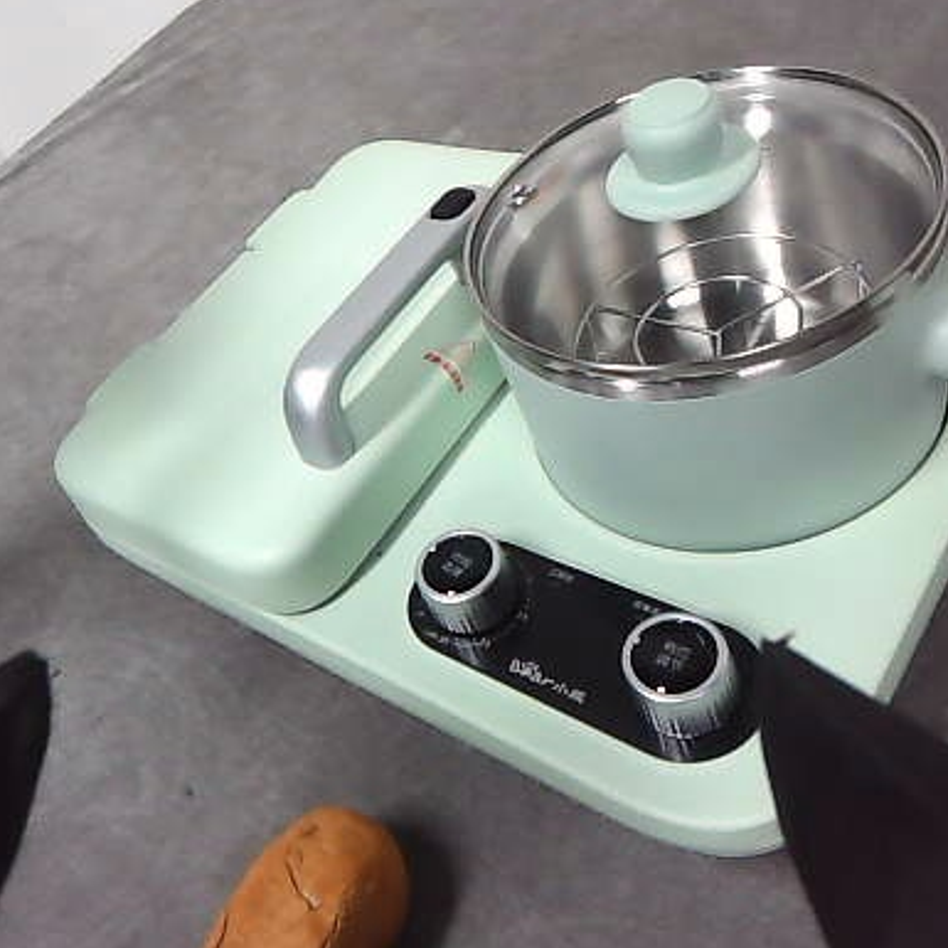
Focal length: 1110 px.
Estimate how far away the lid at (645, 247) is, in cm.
34.6
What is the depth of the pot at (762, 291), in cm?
36.4
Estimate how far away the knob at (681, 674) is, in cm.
33.4
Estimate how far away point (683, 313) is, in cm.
37.7
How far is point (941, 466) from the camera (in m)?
0.376
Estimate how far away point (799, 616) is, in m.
0.358
